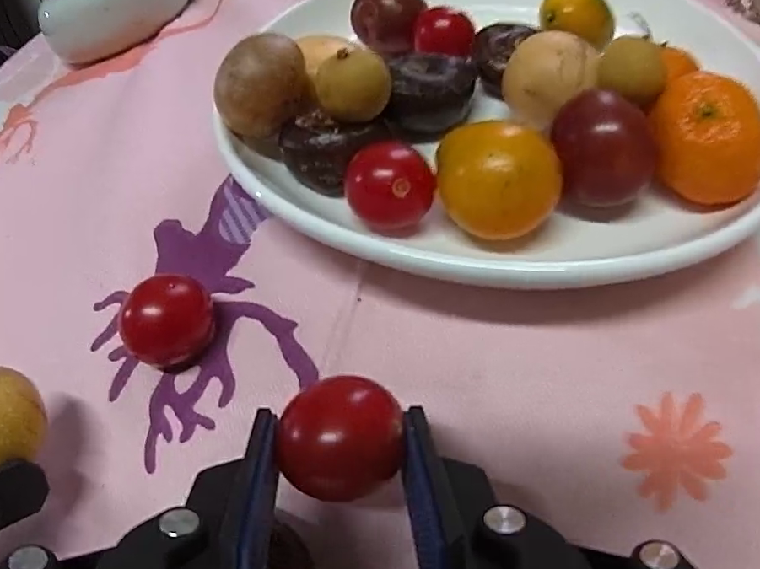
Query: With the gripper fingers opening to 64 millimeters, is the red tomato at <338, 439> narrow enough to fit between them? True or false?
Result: True
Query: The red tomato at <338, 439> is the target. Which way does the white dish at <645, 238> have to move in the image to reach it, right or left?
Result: left
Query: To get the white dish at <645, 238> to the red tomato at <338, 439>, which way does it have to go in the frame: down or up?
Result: down
